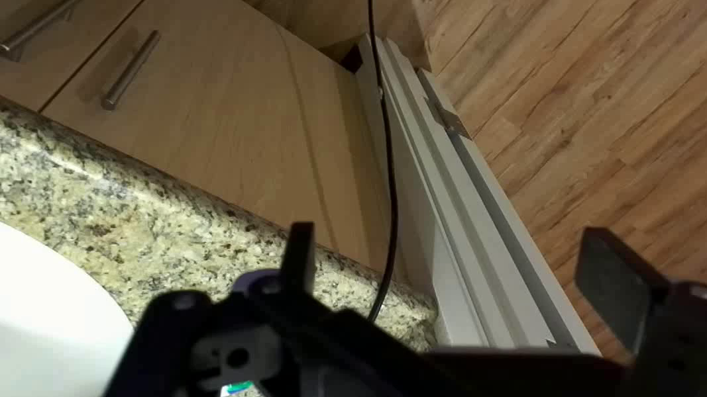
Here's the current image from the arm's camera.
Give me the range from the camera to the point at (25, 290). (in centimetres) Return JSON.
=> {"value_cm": 49.0}
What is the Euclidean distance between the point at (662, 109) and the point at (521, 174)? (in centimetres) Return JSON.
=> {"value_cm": 44.4}
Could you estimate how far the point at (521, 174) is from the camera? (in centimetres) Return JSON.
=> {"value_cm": 152.2}
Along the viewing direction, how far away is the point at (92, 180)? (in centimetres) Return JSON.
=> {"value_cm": 41.7}
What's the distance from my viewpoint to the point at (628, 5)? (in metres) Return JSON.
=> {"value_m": 1.228}
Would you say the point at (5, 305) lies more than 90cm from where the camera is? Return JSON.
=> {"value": false}
